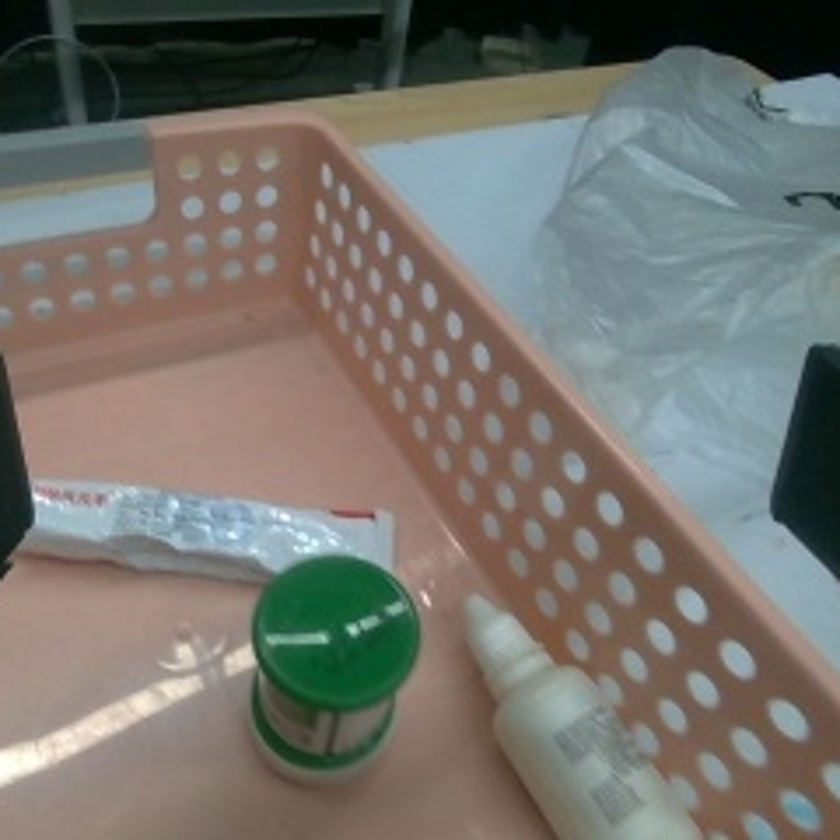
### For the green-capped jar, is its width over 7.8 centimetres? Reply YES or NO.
NO

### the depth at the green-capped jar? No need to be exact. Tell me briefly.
Around 18 centimetres.

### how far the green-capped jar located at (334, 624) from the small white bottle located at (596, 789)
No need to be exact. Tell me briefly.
8 centimetres or so.

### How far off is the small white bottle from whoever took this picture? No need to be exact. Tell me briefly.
The depth is 18 centimetres.

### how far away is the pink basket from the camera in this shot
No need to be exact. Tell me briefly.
The depth is 31 centimetres.

